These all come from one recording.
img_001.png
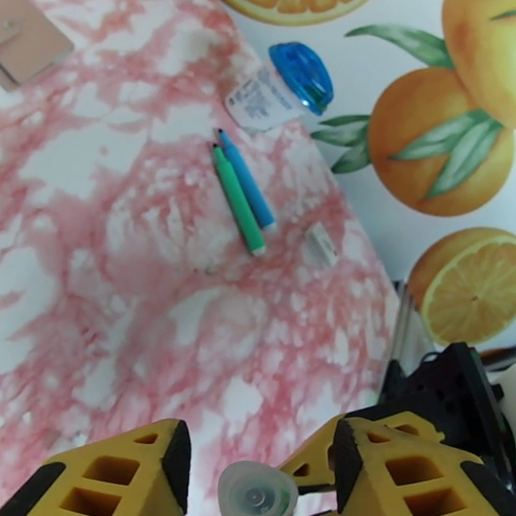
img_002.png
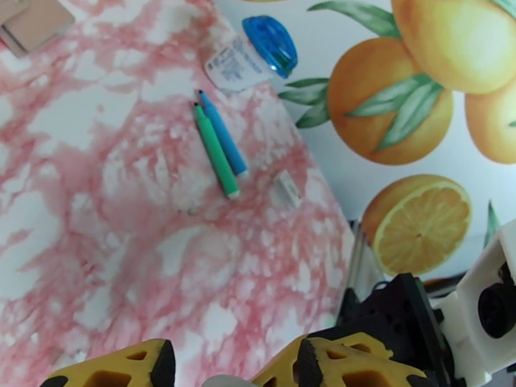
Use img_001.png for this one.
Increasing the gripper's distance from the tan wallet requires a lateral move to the right.
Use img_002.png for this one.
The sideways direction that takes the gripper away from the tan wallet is right.
